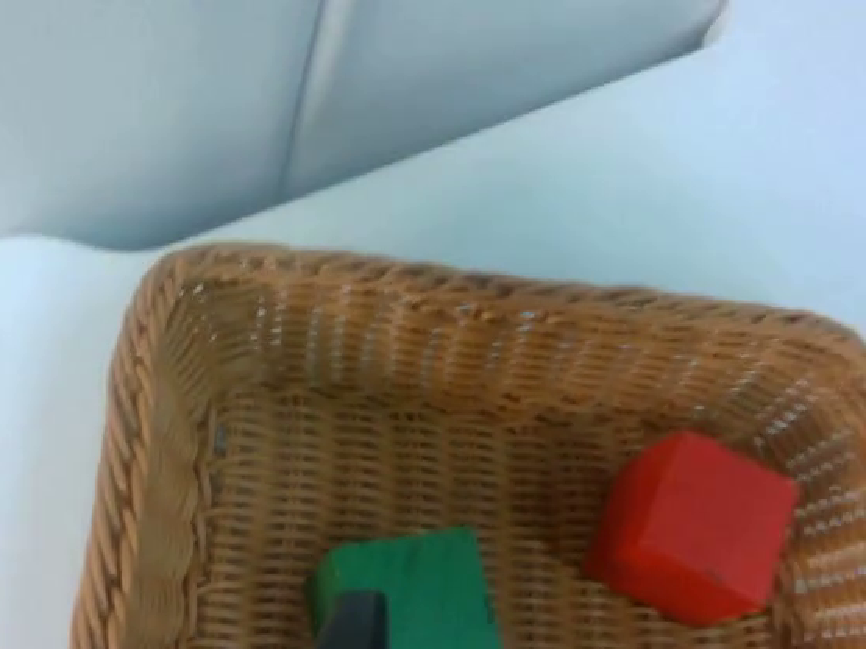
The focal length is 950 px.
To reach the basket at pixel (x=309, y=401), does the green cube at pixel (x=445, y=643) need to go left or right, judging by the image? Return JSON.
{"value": "left"}
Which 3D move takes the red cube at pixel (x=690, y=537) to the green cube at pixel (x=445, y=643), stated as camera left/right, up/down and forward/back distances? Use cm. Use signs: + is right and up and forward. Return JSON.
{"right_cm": -8.6, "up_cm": -2.8, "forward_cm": -3.3}
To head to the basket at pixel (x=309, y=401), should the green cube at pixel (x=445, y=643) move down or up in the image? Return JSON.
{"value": "up"}
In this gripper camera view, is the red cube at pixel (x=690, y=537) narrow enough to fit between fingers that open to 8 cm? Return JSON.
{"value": true}
